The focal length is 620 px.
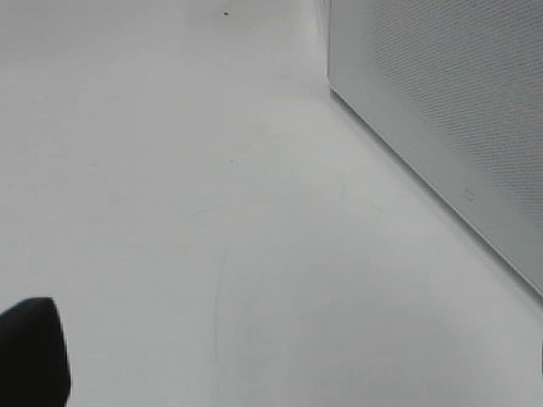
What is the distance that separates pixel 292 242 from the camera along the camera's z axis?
45.6cm

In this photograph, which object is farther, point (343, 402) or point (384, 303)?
point (384, 303)

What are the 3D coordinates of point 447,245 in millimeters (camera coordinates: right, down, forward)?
(128, 30, 447)

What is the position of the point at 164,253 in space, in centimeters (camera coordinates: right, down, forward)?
(-7.8, 3.7, 45.8)

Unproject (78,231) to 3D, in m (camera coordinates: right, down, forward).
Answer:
(-0.144, 0.021, 0.477)

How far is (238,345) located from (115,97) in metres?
0.280

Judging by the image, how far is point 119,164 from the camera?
52.0 cm

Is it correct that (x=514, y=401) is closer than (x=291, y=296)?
Yes

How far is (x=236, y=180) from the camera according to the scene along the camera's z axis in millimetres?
500

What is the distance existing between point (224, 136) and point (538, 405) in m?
0.315

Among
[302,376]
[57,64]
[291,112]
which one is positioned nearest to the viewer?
[302,376]

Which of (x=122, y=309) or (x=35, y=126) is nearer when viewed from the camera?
(x=122, y=309)

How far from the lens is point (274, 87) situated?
0.573 m

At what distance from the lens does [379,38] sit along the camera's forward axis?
1.466 feet

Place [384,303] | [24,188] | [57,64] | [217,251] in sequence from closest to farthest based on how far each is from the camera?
[384,303], [217,251], [24,188], [57,64]

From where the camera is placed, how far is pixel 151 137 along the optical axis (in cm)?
53.8

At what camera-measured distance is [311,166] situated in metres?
0.505

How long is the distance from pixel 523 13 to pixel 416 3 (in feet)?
0.296

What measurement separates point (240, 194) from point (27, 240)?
0.160 metres

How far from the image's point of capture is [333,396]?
1.245 ft

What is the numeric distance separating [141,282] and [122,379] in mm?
71

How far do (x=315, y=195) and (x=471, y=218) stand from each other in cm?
11.9

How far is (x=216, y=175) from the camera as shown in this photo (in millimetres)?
505
